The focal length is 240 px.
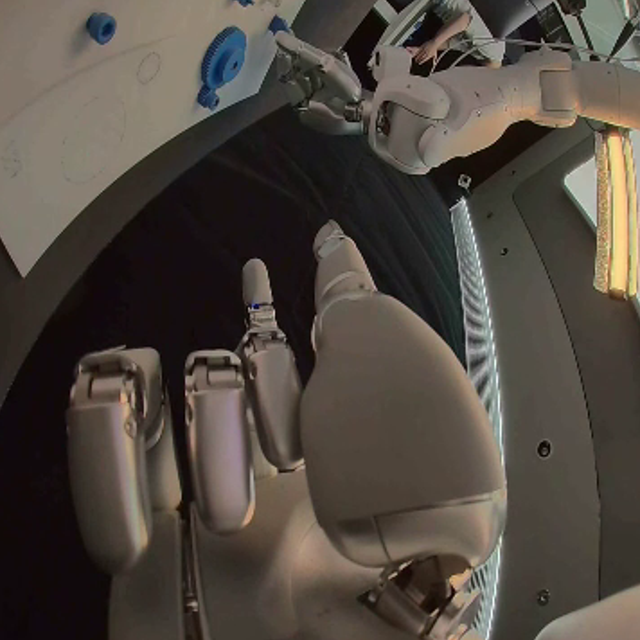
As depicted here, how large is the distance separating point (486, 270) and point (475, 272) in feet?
0.362

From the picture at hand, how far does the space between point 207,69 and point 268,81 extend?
23.9 centimetres

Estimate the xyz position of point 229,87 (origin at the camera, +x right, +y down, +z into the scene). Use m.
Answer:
(-0.119, -0.251, 0.256)

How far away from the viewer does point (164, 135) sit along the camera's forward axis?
0.204 metres

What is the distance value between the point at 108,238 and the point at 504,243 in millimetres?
2527

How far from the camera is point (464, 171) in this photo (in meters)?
2.553

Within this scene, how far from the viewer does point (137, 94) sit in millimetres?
130

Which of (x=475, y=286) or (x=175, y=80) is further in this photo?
(x=475, y=286)

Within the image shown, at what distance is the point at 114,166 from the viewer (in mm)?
157

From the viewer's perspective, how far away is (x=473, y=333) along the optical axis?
1626 millimetres

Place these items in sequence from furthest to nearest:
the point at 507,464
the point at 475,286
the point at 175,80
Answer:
the point at 475,286 > the point at 507,464 > the point at 175,80

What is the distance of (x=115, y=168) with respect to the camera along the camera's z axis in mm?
161

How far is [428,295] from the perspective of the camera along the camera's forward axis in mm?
1260

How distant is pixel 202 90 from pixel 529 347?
5.900ft

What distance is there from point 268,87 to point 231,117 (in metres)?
0.108

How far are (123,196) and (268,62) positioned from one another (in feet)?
0.869

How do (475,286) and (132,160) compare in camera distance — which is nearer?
(132,160)

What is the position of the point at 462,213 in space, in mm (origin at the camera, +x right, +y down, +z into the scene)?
(1753, -1058, 2584)

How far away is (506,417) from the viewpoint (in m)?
1.126

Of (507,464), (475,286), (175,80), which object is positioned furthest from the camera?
(475,286)

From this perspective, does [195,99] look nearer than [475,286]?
Yes

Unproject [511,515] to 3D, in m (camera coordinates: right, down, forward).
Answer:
(0.954, 0.761, 0.825)

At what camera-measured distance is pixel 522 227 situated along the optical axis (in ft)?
5.484
